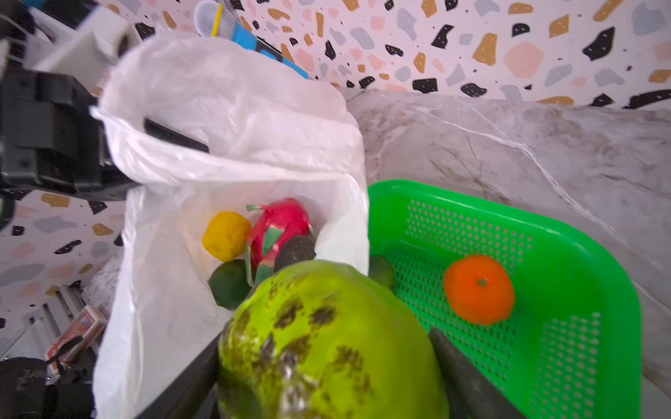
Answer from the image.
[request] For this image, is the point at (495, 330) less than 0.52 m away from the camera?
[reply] yes
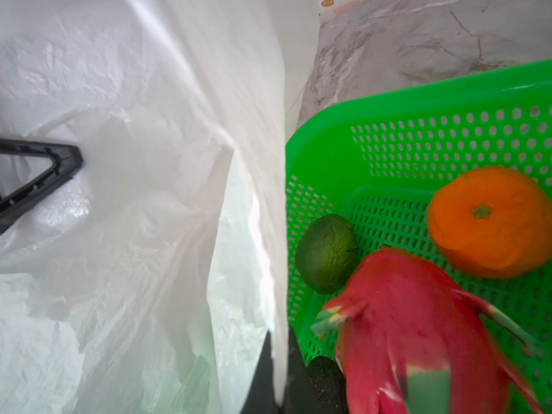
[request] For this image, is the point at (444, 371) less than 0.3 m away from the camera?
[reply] yes
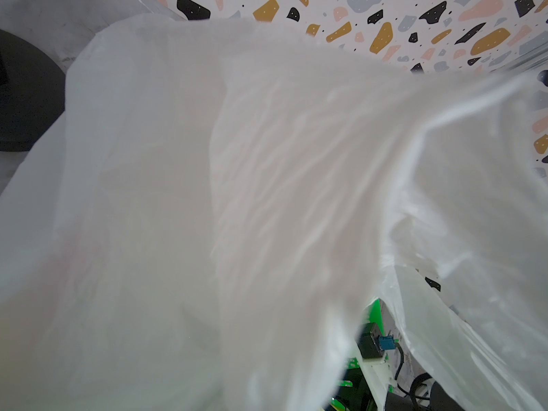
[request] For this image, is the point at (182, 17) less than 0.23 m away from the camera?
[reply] no
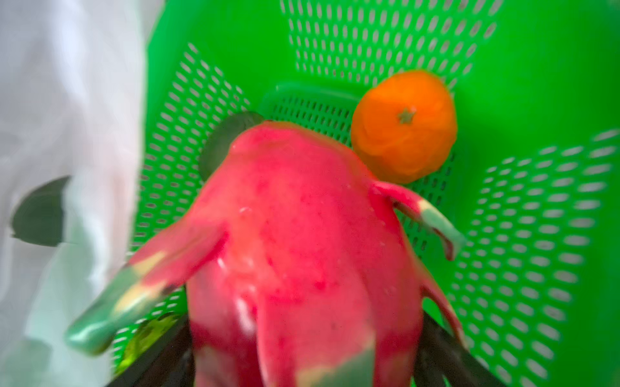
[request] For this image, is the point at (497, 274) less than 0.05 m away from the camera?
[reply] no
